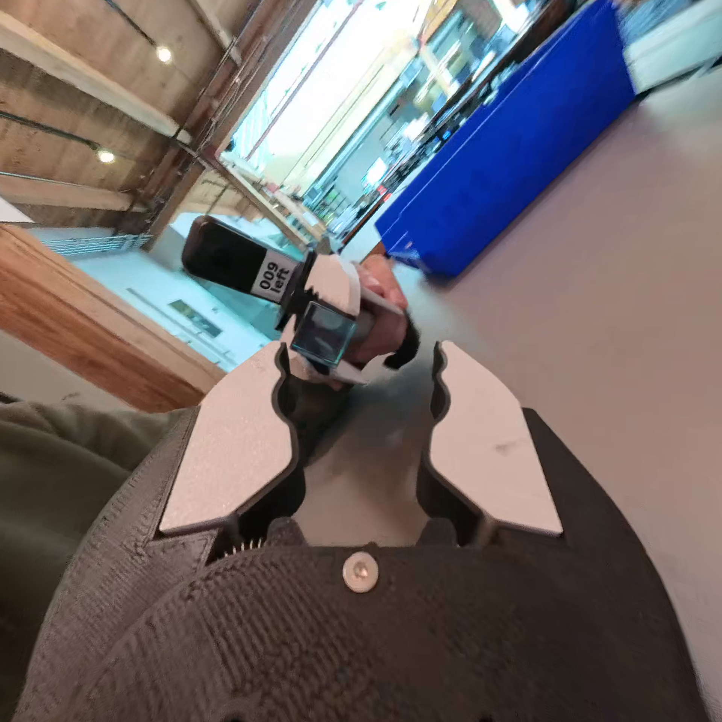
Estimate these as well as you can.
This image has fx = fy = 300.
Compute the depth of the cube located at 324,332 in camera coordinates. 14 cm
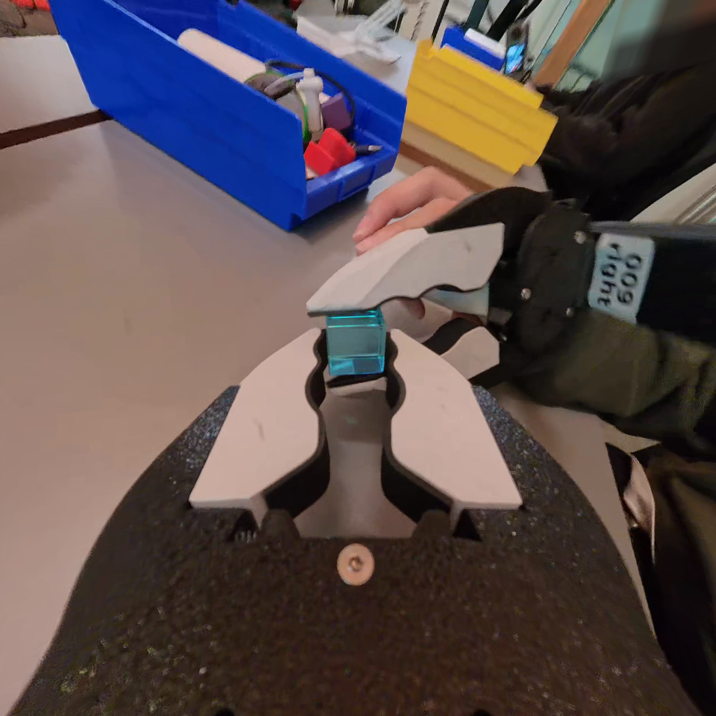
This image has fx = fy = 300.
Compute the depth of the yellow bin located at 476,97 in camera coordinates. 54 cm
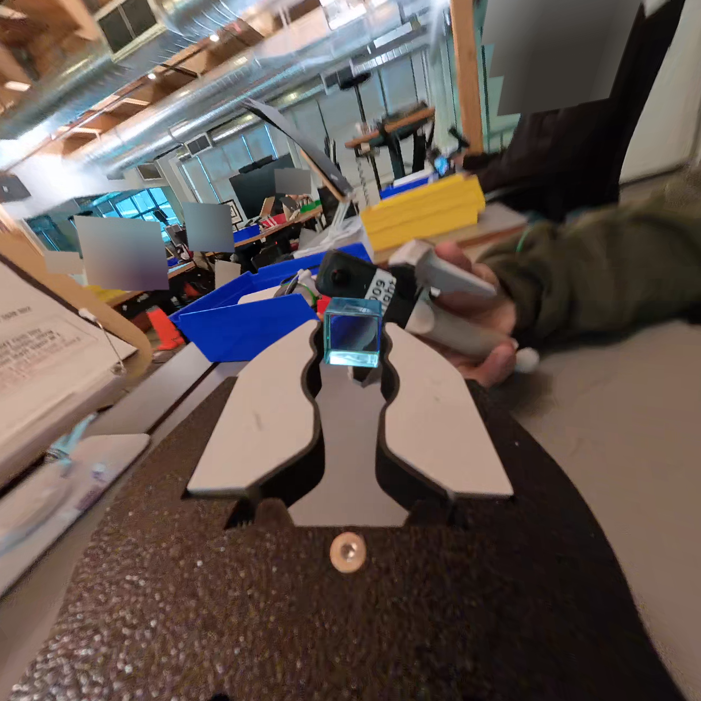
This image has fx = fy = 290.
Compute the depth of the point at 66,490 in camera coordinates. 33 cm
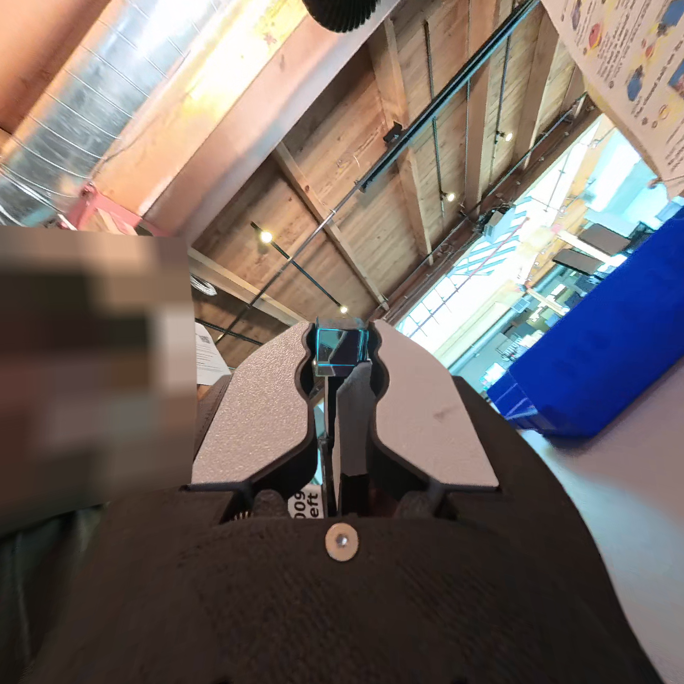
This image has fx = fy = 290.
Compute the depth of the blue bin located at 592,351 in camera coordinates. 31 cm
